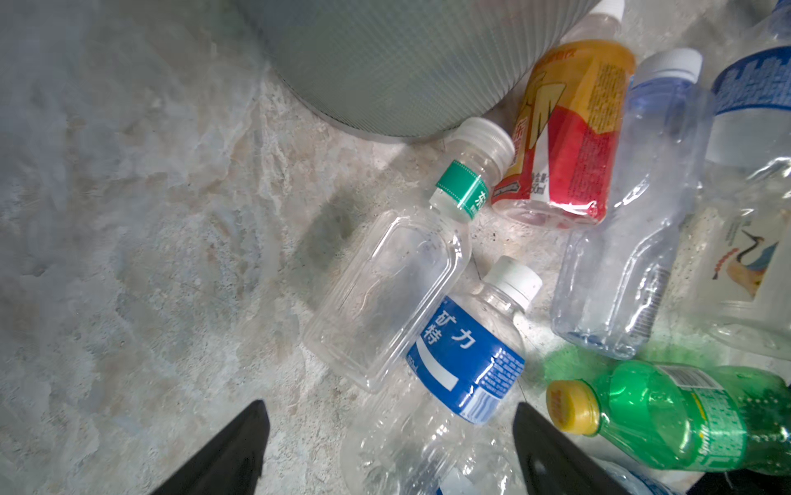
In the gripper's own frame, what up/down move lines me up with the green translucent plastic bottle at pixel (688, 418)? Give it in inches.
down by 2.9 in
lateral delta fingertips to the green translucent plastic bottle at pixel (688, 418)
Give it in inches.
right by 7.2 in
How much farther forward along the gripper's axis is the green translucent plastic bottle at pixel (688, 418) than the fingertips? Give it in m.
roughly 0.046 m
